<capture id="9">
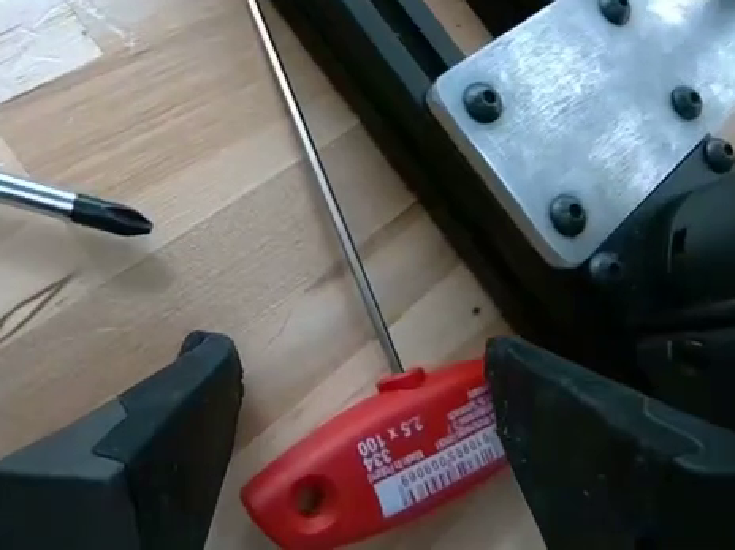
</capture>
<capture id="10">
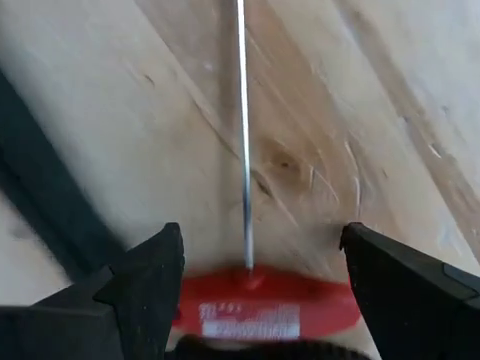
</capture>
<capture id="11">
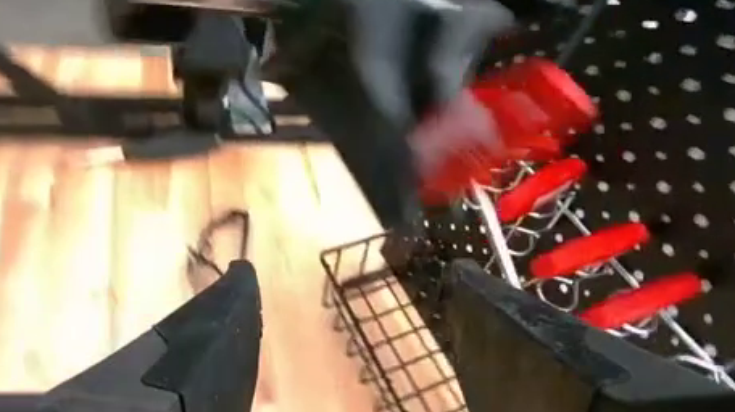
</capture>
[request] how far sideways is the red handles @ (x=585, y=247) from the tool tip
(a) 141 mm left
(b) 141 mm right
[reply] (b)
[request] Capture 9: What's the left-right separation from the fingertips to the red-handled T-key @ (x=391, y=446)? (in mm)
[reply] 4 mm right
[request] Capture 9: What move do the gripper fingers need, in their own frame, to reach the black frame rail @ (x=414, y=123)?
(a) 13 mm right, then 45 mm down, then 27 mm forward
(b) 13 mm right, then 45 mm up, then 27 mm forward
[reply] (b)
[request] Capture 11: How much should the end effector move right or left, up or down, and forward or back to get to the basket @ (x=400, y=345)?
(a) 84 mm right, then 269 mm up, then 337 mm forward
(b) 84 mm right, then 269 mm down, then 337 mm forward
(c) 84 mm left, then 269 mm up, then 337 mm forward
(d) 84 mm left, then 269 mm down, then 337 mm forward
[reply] (b)
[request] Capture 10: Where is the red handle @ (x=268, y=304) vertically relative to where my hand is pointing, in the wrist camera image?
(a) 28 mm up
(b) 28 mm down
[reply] (b)
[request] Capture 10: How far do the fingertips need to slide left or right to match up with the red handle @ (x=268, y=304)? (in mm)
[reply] 2 mm right
